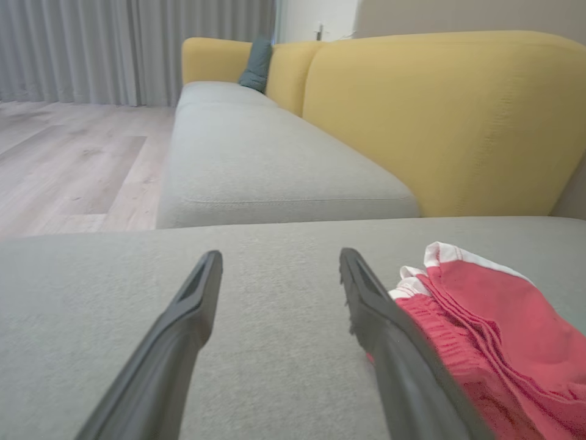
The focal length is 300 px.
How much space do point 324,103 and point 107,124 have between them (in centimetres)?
197.7

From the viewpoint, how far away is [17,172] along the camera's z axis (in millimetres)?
1342

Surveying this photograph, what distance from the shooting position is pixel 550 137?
0.60 metres

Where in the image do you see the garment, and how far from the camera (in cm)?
(498, 342), 19.3 cm

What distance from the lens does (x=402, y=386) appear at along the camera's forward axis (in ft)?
0.21

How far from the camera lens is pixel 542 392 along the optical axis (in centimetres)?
17.3

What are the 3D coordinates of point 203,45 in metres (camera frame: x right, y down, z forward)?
(-0.731, -1.424, 2.433)

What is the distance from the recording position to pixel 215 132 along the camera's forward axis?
0.86m

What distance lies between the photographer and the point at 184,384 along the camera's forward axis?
0.07m

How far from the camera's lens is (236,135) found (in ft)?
2.78

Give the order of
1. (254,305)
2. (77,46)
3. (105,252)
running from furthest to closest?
1. (77,46)
2. (105,252)
3. (254,305)

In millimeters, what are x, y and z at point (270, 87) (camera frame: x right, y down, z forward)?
(-164, -935, 2137)

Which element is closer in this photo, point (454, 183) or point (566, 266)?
point (566, 266)

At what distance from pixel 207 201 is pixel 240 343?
0.36m

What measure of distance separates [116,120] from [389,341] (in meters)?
3.02

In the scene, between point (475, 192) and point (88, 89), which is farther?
point (88, 89)

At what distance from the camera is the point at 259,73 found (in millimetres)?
2218

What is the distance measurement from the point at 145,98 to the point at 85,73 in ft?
1.98
